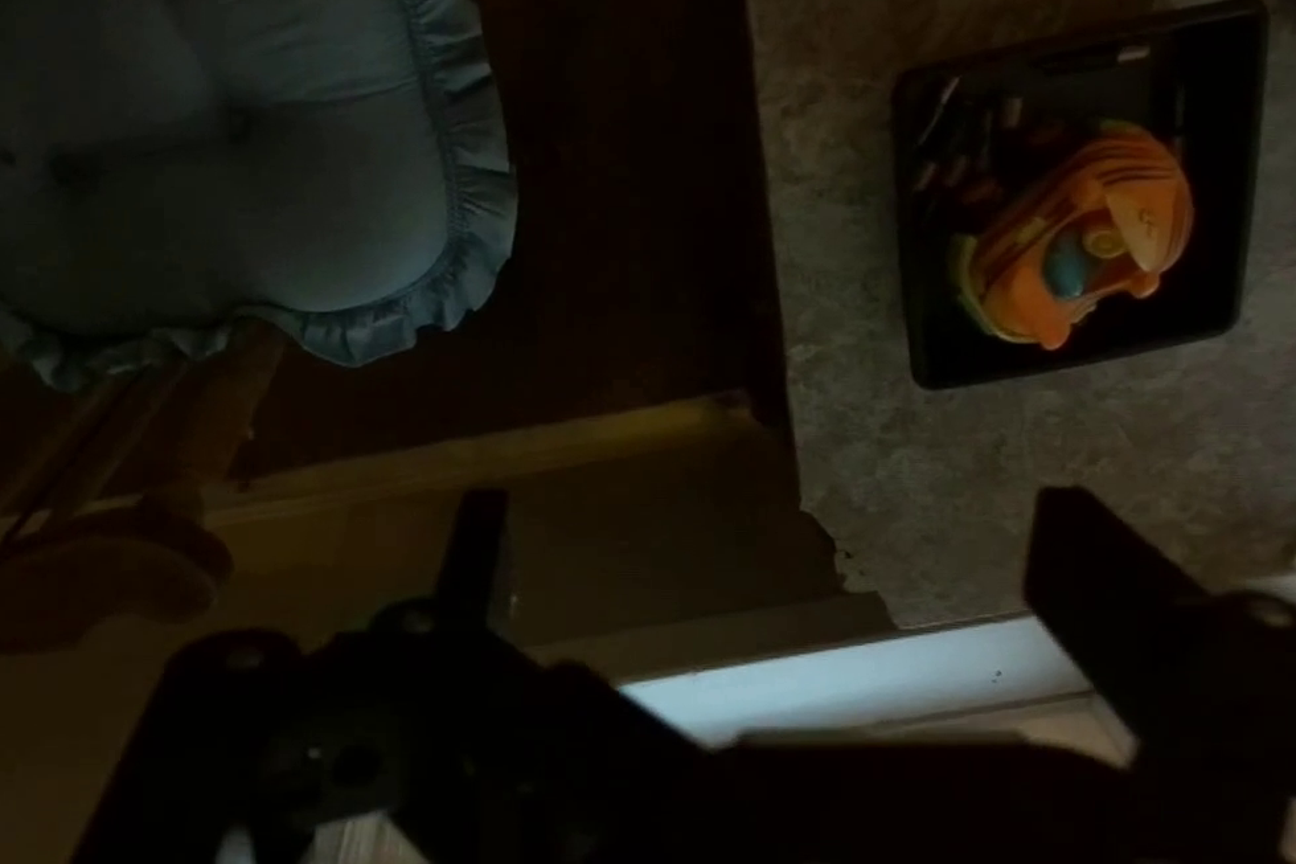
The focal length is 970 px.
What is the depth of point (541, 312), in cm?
119.4
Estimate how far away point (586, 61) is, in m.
1.059
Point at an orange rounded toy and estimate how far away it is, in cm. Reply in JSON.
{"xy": [1083, 229], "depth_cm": 48.1}
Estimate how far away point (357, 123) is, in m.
0.609
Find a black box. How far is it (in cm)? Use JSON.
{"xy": [1215, 297], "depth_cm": 52.6}
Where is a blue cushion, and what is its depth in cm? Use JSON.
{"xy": [230, 125], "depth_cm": 63.1}
